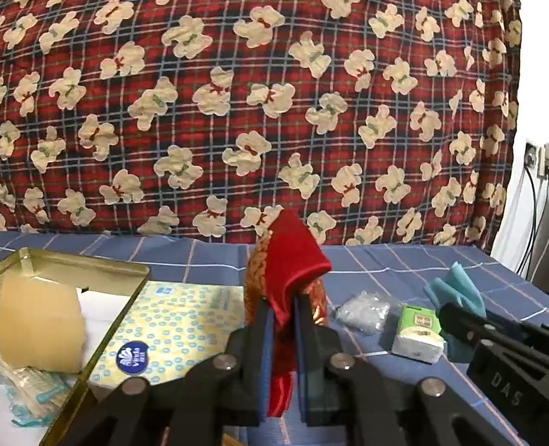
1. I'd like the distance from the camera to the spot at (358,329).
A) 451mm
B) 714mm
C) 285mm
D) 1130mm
C
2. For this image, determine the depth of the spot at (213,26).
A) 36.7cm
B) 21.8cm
A
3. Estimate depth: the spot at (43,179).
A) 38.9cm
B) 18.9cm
A
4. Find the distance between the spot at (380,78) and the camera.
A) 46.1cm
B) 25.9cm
A
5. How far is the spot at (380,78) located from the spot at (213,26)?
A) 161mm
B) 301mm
B
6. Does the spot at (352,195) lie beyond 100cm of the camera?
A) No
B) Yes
A
